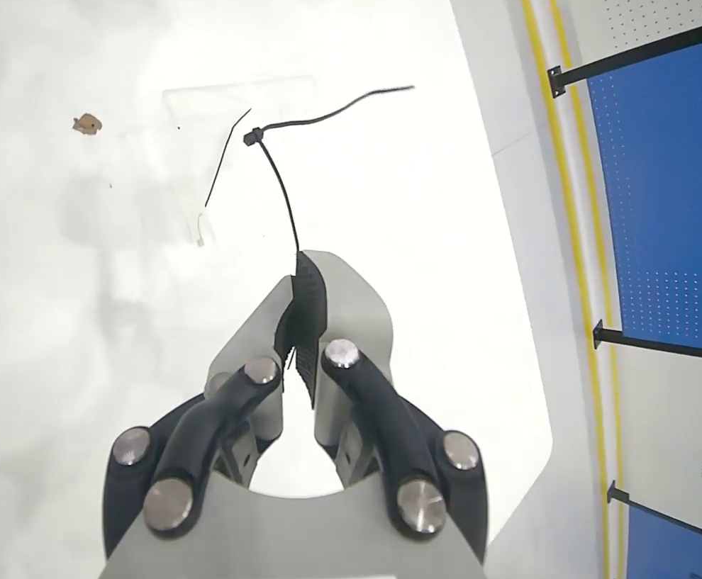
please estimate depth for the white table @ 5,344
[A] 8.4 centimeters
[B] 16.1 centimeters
[B] 16.1 centimeters
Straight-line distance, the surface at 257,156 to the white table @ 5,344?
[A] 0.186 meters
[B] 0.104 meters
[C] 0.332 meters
[A] 0.186 meters
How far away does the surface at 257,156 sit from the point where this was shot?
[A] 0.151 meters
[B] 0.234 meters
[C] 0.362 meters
[B] 0.234 meters
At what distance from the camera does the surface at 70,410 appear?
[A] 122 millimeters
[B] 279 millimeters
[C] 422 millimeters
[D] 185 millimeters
[D] 185 millimeters
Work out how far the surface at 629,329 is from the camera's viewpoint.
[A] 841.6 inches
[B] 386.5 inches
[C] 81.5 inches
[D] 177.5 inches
[C] 81.5 inches
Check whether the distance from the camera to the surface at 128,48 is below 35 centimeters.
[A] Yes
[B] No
[A] Yes
